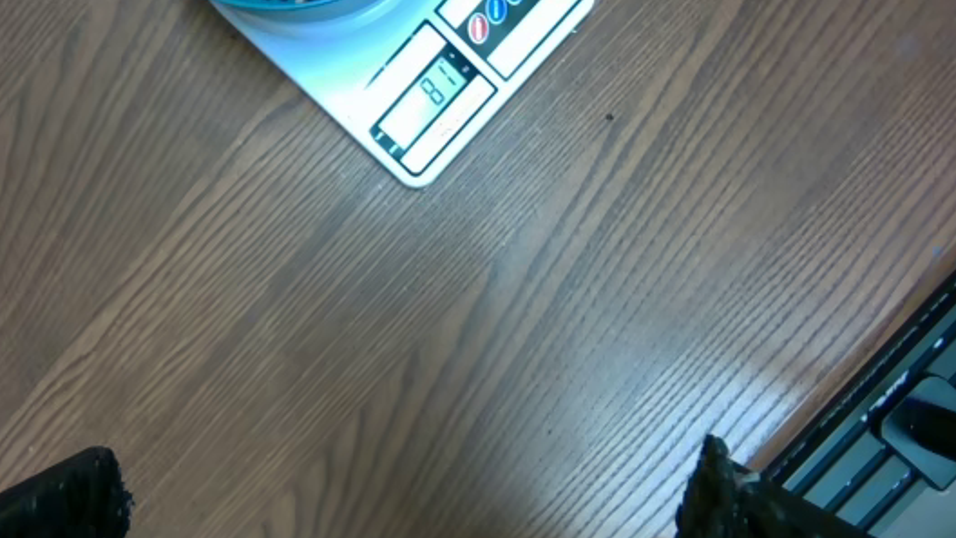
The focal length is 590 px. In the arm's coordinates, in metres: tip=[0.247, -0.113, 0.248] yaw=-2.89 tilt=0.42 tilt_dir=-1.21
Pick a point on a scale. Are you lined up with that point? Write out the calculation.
Scale: at (413, 57)
Spot straight below the gripper: (431, 313)
Error right in the picture ≈ -0.012 m
Error up in the picture ≈ 0.145 m
Picture right, in the arm's axes = (cos(yaw), sin(yaw)) = (cos(-2.89), sin(-2.89)) = (-0.969, -0.249)
Picture up, in the arm's axes = (-sin(yaw), cos(yaw)) = (0.249, -0.969)
Move = error right × picture right + error up × picture up = -0.012 × (-0.969, -0.249) + 0.145 × (0.249, -0.969) = (0.048, -0.138) m
New position = tip + move = (0.247, -0.113) + (0.048, -0.138) = (0.295, -0.251) m
Distance to move = √(0.048² + (-0.138)²) = 0.146 m
Lined up (within 0.02 m)? 0.146 ≥ 0.02, so no
